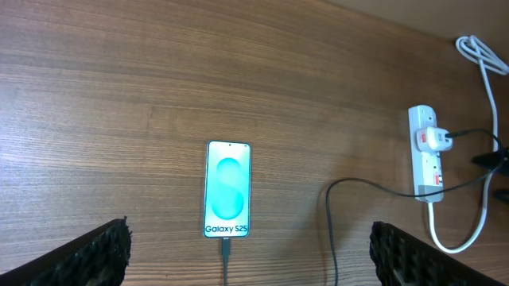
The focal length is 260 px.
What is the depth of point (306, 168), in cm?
46.0
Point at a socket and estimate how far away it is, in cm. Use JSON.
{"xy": [426, 166], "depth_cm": 52.9}
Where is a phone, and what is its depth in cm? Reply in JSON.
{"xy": [227, 207], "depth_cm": 39.3}
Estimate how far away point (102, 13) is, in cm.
38.9
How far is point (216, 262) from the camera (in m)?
0.381
